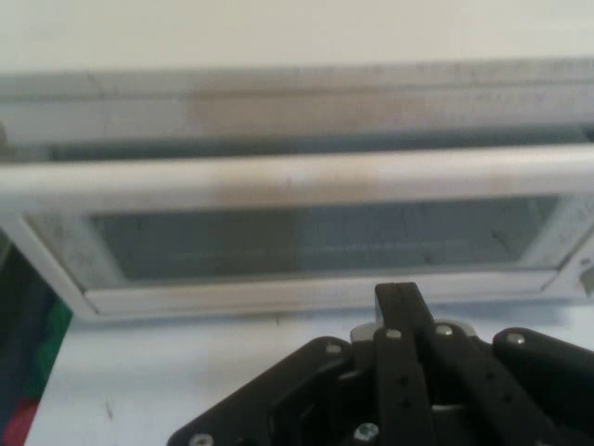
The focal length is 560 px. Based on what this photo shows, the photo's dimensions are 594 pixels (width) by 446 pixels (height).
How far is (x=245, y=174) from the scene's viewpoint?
25.7 centimetres

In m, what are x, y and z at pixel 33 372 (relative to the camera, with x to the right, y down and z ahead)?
(-0.330, 0.188, 0.711)

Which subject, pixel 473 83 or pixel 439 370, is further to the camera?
pixel 473 83

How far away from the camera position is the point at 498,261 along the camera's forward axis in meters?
0.459

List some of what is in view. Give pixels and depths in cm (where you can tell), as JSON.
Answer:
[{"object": "glass window", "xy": [316, 244]}, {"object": "oven", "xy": [297, 232]}, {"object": "white handle bar", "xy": [297, 177], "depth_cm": 25.7}]

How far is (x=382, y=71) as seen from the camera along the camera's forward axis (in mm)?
274

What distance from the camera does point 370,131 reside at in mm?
304

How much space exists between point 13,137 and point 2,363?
448 millimetres

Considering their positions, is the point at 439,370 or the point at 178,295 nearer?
the point at 439,370

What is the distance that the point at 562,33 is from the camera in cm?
28.1

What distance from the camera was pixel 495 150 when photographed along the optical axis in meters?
0.265

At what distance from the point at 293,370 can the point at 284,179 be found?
0.143 meters

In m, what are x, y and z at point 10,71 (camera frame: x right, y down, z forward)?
(-0.133, -0.070, 0.263)

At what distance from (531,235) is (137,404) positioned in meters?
0.348

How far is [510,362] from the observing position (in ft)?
0.445

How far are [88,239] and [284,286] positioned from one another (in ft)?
0.516

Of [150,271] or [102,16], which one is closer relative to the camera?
[102,16]

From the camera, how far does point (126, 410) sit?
0.478m
